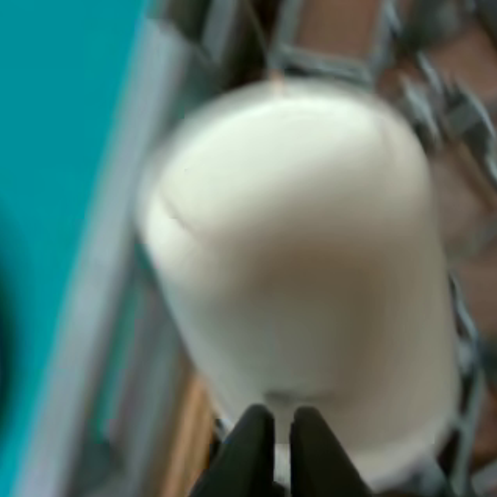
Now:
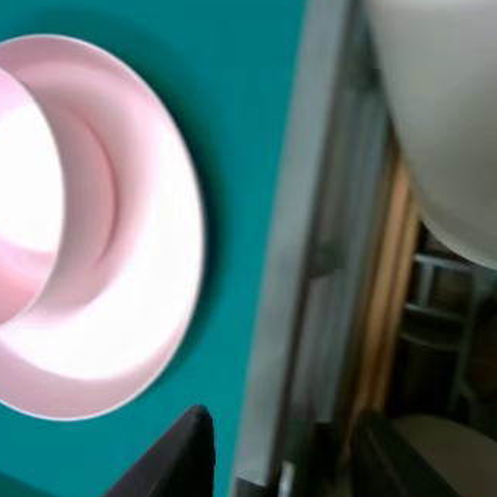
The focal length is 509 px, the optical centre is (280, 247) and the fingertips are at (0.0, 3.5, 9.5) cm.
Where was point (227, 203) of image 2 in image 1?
[22, 344]
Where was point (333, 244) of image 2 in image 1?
[115, 442]
